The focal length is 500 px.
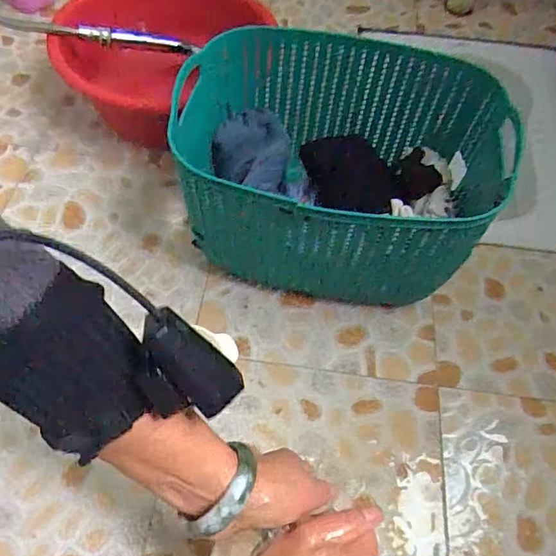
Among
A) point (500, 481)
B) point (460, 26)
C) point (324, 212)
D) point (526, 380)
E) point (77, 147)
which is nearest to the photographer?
point (324, 212)

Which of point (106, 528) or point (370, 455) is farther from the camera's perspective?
point (370, 455)

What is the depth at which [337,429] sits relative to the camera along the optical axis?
1.861ft

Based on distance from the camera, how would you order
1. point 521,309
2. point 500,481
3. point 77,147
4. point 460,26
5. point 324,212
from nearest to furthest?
point 324,212 → point 500,481 → point 521,309 → point 77,147 → point 460,26

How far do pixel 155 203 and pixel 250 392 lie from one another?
12.63 inches

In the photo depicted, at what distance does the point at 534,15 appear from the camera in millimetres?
1034

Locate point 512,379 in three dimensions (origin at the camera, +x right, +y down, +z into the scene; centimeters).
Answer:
(28.9, 12.4, 62.0)

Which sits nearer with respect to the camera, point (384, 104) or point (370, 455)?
point (370, 455)

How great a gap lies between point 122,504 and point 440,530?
12.85 inches

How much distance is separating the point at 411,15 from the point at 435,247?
2.557 ft

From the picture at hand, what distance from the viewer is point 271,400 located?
58.8cm

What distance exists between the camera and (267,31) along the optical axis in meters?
0.629

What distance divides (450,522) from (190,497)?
1.066 feet

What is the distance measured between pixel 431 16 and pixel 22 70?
2.705ft

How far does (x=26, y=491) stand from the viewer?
0.512 metres

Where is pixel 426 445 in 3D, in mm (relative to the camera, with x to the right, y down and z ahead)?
(167, 188, 567)

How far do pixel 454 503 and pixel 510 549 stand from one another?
66 millimetres

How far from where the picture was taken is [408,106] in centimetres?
68.9

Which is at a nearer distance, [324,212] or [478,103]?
[324,212]

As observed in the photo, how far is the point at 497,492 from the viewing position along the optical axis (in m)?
0.546

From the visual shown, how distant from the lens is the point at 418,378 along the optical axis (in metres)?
0.611

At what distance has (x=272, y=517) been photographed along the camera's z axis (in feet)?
1.162

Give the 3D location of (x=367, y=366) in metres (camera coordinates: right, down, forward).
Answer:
(0.109, 0.109, 0.615)
